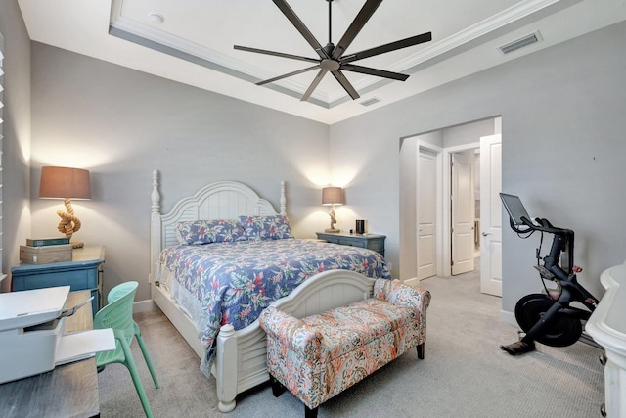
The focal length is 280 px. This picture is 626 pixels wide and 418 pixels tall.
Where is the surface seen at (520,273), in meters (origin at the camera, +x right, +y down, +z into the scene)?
(2.11, 0.66, 2.89)

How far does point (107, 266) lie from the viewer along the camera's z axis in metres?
3.07

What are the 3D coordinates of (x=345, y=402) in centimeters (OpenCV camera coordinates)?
(20, 120, 177)

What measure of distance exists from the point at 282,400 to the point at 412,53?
3403 mm

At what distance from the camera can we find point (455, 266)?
5004 millimetres

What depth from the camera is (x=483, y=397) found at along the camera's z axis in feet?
5.95

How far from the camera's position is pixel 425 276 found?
4.79 meters

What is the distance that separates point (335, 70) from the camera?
2322 millimetres

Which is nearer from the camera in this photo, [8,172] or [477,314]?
[8,172]

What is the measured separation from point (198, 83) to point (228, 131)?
0.68 metres

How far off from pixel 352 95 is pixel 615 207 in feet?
7.99

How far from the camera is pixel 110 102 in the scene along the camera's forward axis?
3.09 metres

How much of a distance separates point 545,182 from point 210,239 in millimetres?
3496

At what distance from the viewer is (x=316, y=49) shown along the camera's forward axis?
2.04 metres

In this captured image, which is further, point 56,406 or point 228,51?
point 228,51

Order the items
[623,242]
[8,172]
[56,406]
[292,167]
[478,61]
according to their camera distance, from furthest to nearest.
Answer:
1. [292,167]
2. [478,61]
3. [623,242]
4. [8,172]
5. [56,406]

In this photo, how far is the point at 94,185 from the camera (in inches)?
118

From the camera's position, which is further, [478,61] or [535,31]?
[478,61]

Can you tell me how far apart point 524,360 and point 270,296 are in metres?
2.08

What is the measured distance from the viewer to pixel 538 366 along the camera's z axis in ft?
7.13

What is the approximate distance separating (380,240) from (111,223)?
3353 mm

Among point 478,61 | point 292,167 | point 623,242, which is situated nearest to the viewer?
point 623,242

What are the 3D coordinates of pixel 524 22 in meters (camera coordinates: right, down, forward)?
(1.78, -1.57, 2.40)
